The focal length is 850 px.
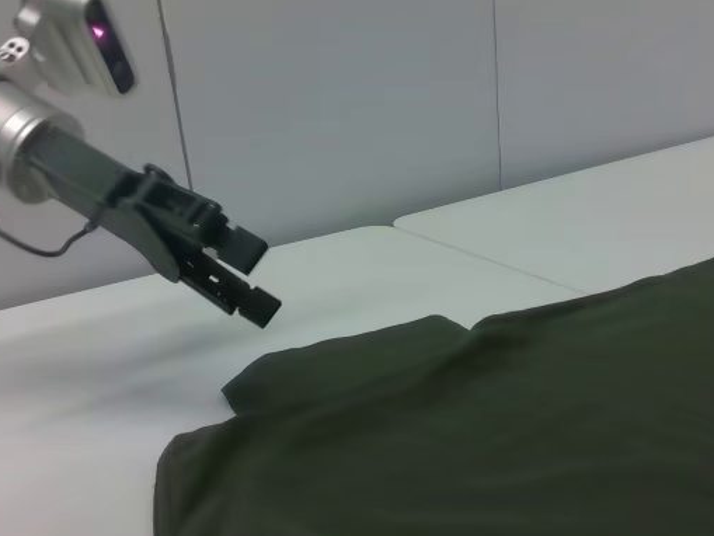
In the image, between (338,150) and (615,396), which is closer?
(615,396)

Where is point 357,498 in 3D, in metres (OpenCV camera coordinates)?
(0.000, 0.115, 0.424)

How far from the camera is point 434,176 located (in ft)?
3.267

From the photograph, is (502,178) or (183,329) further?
(502,178)

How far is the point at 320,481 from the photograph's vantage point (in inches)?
17.37

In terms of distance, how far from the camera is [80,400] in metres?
0.586

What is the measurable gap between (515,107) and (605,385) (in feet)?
1.903

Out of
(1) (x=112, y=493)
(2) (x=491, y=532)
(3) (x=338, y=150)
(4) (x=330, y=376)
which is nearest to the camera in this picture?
(2) (x=491, y=532)

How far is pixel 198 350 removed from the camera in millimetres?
648

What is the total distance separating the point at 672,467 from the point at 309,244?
0.527 m

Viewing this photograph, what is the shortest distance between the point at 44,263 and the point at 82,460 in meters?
0.370

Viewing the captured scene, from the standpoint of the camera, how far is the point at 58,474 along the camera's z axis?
493 mm

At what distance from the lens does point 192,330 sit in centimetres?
68.8

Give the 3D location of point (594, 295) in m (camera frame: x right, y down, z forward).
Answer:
(0.181, 0.021, 0.652)

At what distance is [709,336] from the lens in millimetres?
565

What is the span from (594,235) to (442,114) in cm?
25.3

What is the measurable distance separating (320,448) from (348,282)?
300 millimetres

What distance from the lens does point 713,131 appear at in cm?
116.4

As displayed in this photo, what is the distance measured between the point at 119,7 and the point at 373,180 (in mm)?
324

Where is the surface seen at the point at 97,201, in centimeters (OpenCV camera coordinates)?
(-15.8, -4.1, 51.6)

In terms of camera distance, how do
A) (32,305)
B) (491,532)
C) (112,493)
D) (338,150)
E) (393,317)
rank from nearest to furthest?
(491,532), (112,493), (393,317), (32,305), (338,150)

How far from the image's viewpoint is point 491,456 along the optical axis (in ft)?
1.461

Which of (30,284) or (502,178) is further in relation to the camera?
(502,178)
